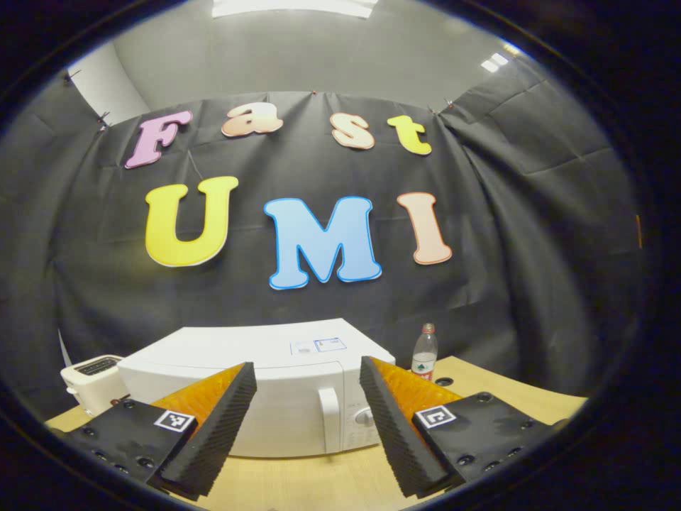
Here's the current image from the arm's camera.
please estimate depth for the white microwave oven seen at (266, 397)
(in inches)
It's about 8.8 in away.
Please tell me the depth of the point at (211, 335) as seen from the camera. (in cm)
40.3 cm.
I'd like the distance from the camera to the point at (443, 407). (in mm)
Roughly 68 mm from the viewpoint.
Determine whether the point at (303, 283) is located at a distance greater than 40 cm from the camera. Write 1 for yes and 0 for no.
1
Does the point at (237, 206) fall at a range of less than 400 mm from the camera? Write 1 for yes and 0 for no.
0
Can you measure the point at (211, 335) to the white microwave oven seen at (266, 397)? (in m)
~0.259 m
